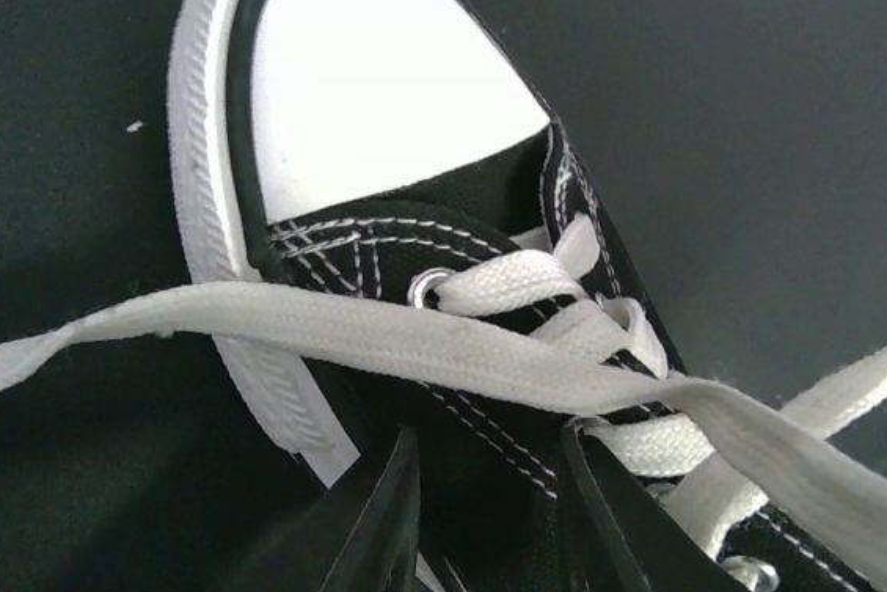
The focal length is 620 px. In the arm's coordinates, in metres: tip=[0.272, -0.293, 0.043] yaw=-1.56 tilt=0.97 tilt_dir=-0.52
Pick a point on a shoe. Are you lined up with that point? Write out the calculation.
Shoe: at (393, 214)
Going straight down, the gripper lands at: (485, 468)
Offset right in the image ≈ -0.019 m
Offset up in the image ≈ 0.038 m
Image right, in the arm's axes = (cos(yaw), sin(yaw)) = (cos(-1.56), sin(-1.56)) = (0.011, -1.000)
Image up, in the arm's axes = (-sin(yaw), cos(yaw)) = (1.000, 0.011)
Move = offset right · image right + offset up · image up = -0.019 · (0.011, -1.000) + 0.038 · (1.000, 0.011) = (0.038, 0.019) m
New position = tip + move = (0.272, -0.293) + (0.038, 0.019) = (0.310, -0.274) m
Length of the move = √(0.038² + 0.019²) = 0.042 m
Lined up (within 0.02 m)? 0.042 ≥ 0.02, so no
